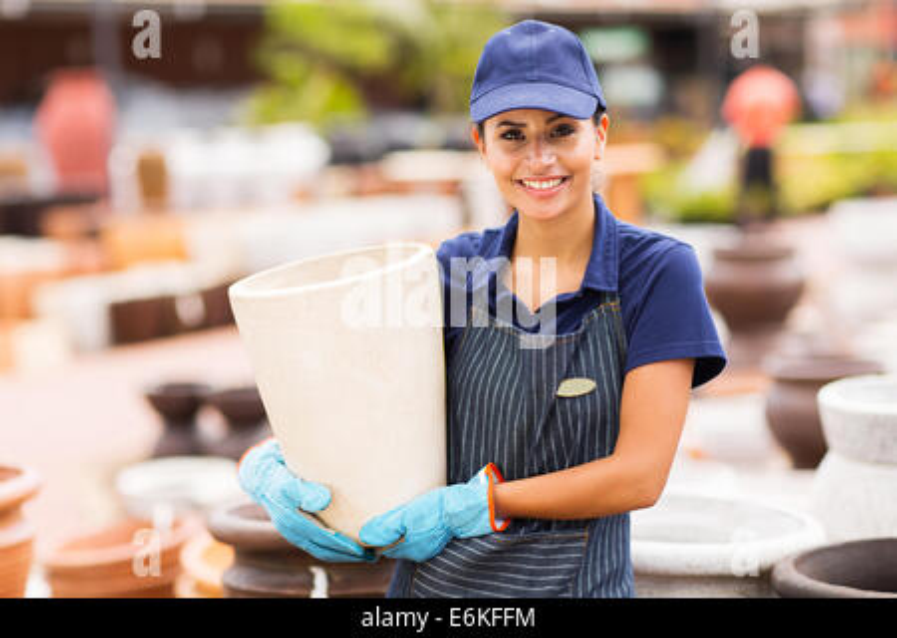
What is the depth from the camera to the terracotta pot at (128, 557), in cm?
252.3
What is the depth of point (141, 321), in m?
7.281
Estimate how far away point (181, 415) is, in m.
4.113
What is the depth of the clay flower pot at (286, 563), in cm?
221.5
